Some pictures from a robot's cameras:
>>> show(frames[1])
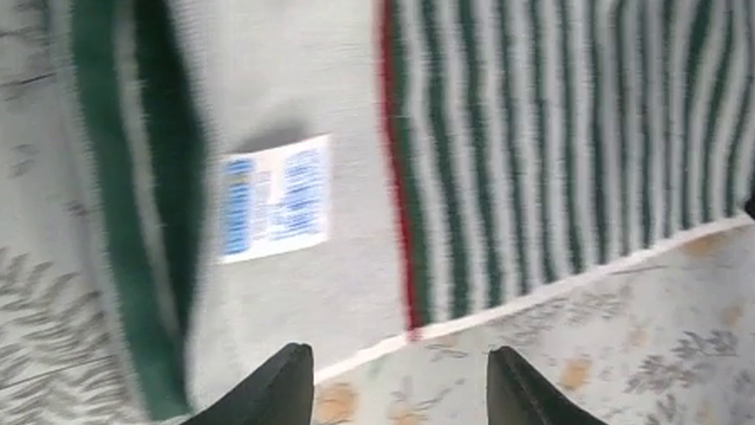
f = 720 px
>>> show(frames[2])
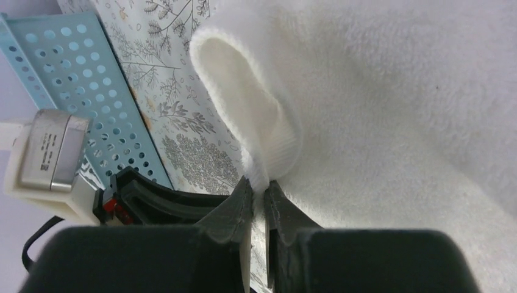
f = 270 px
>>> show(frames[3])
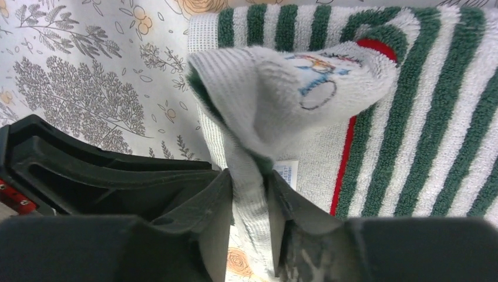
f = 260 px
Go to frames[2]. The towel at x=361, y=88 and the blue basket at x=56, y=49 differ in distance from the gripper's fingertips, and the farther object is the blue basket.
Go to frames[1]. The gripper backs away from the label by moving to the right.
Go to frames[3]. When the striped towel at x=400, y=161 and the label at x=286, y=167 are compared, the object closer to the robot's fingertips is the label.
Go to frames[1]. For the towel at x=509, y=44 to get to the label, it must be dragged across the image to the left.
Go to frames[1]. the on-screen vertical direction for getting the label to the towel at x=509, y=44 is up
